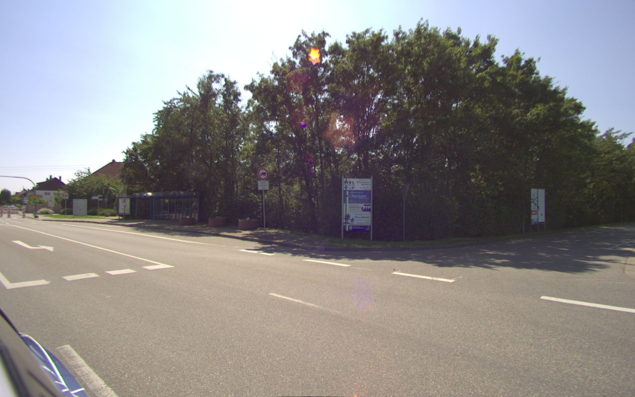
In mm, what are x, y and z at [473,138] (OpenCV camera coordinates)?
(8304, -2929, 17001)

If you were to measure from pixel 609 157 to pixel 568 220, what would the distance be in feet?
33.9

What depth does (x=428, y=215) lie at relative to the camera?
612 inches

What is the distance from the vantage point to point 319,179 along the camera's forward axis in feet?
63.2

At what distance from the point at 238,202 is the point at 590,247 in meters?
19.9

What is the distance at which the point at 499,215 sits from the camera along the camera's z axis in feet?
65.5

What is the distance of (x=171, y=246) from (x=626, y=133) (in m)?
50.7

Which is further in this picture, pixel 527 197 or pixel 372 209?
pixel 527 197

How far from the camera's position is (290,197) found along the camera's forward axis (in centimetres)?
2660

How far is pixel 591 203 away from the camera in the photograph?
3701 centimetres

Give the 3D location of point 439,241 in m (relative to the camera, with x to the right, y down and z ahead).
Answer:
(5.77, 1.96, 15.02)

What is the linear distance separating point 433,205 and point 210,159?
18.4 m

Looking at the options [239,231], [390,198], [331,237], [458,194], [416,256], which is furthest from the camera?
[239,231]

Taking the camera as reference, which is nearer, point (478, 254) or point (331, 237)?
point (478, 254)

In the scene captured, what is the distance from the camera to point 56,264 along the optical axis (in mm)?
8320

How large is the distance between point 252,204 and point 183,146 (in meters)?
7.08

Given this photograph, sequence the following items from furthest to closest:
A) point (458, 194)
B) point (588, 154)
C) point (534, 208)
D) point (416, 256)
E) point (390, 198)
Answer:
point (588, 154), point (534, 208), point (458, 194), point (390, 198), point (416, 256)

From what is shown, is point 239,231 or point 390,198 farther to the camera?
point 239,231

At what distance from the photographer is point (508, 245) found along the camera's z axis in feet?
49.5

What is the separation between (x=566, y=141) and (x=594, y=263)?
17652 mm

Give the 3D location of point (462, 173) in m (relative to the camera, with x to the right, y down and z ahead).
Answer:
(7.52, -1.17, 16.52)

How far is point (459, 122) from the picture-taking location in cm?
1664

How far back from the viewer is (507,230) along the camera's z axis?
21247 millimetres
